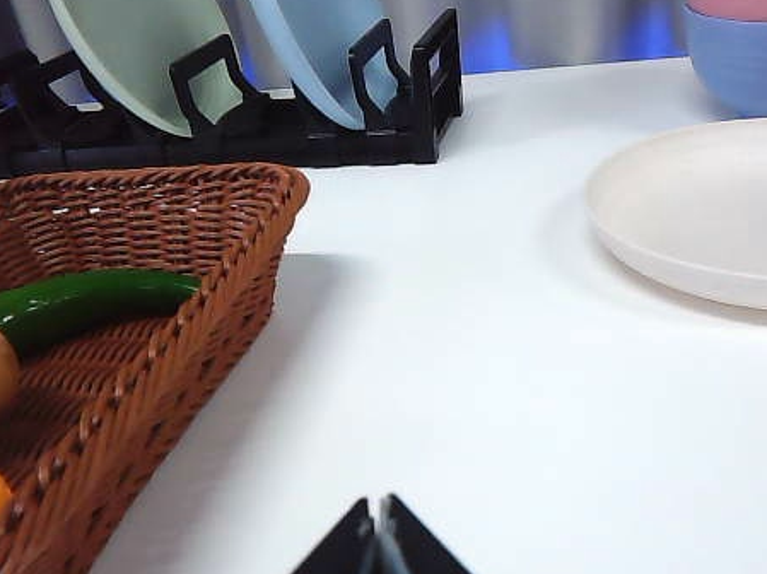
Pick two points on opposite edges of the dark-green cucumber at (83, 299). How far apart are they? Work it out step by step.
True size ~ 2.8 cm
Edge pixels: (76, 274), (92, 330)
Apparent size = sqrt((92 - 76)**2 + (330 - 274)**2) = 58 px
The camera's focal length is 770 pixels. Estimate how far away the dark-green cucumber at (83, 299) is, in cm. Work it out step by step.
Depth = focal length * true size / apparent size = 770 * 2.8 / 58 = 37.2 cm
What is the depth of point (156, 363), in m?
0.268
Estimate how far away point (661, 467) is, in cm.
28.0
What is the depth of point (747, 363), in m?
0.323
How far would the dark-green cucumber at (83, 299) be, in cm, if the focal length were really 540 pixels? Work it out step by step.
Depth = focal length * true size / apparent size = 540 * 2.8 / 58 = 26.1 cm
